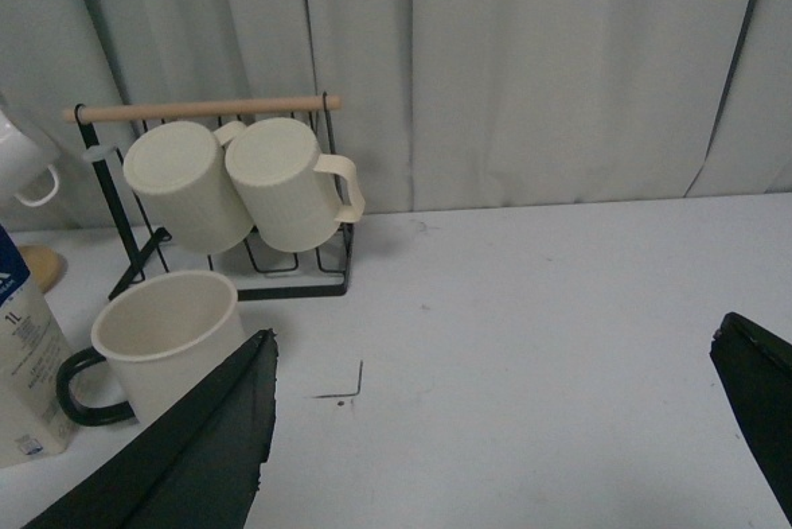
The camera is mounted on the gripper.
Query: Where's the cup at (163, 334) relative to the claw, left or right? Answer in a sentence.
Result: For alignment with the cup at (163, 334), the direction of travel is left.
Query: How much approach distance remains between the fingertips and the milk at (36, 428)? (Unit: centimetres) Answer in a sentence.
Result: The milk at (36, 428) lies ahead of the gripper tips, along the gripper axis, by 16.5 cm.
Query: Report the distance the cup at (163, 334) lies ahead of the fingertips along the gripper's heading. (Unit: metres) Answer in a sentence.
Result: The approach-axis offset between the TCP and the cup at (163, 334) is 0.241 m.
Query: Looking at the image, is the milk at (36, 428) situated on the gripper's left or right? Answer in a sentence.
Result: To grasp the milk at (36, 428), the jaws have to slide left.
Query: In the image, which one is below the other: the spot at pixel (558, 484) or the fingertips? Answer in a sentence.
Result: The spot at pixel (558, 484) appears below the fingertips in the image.
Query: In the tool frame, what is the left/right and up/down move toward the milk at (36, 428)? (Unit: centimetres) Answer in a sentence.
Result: The alignment correction needed for the milk at (36, 428) in the end effector's frame is 28.0 cm to the left and 24.2 cm down.
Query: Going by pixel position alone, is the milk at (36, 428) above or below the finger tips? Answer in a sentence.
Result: The milk at (36, 428) appears below the finger tips in the photo.
